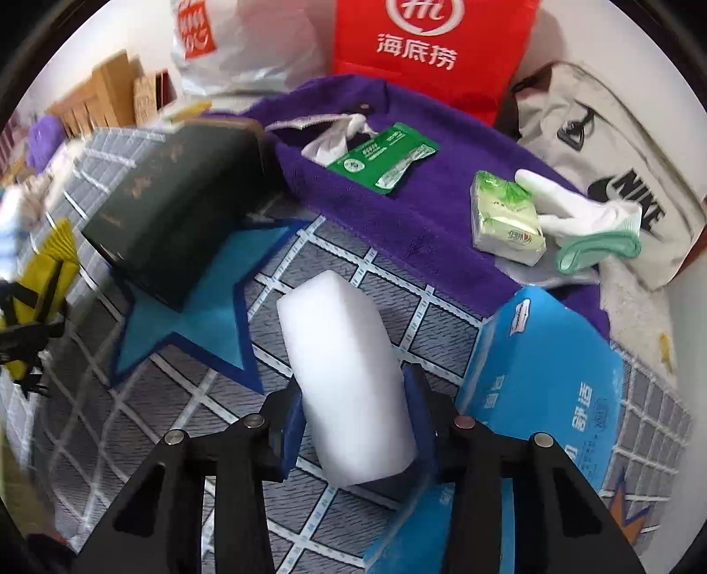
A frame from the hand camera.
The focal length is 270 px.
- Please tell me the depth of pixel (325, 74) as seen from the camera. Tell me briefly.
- Roughly 294 millimeters from the viewpoint.
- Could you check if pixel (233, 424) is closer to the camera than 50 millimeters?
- no
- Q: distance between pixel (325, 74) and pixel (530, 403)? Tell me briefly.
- 442 millimeters
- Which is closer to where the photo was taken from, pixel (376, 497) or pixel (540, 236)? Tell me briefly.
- Looks like pixel (376, 497).
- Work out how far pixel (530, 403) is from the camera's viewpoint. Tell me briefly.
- I'd say 85 millimeters.
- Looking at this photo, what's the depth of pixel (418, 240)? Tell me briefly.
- I'd estimate 147 millimeters.
